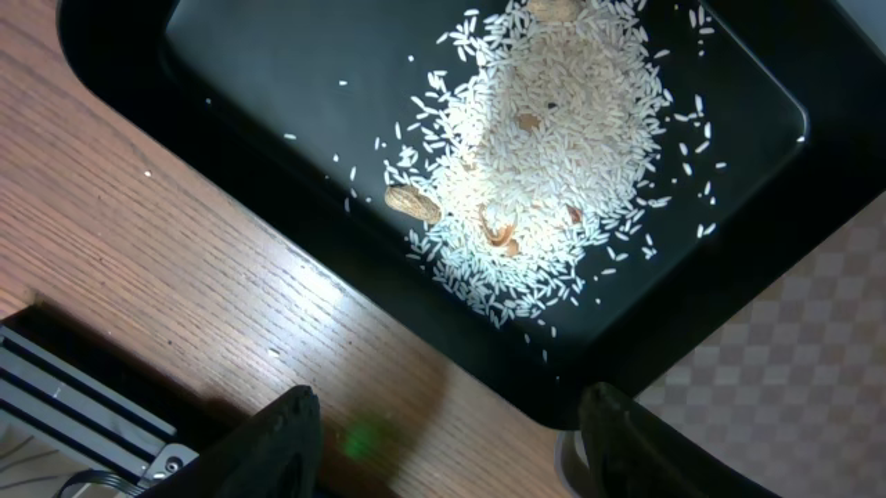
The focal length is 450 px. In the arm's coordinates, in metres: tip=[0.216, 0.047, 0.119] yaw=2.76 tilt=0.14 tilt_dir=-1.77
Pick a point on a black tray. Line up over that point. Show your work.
Black tray: pixel (223, 82)
Spot straight below the gripper: (452, 237)
Offset right in the picture ≈ -0.104 m
Offset up in the picture ≈ 0.070 m
Picture right, in the arm's axes = (cos(yaw), sin(yaw)) = (cos(2.76), sin(2.76)) = (-0.928, 0.372)
Picture up, in the arm's axes = (-sin(yaw), cos(yaw)) = (-0.372, -0.928)
Move = offset right * picture right + offset up * picture up = -0.104 * (-0.928, 0.372) + 0.070 * (-0.372, -0.928) = (0.070, -0.104) m
Target = tip + move = (0.216, 0.047) + (0.070, -0.104) = (0.286, -0.057) m
Distance to move = sqrt(0.070^2 + (-0.104)^2) = 0.125 m
Lined up already (within 0.02 m)? 0.125 >= 0.02, so no
